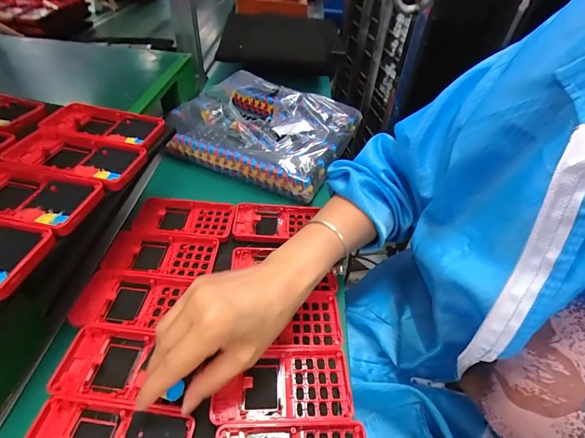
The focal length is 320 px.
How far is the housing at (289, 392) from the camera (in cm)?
28.7
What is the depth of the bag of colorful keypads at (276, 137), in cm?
58.5
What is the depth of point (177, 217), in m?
0.414
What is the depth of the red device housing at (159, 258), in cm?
37.6
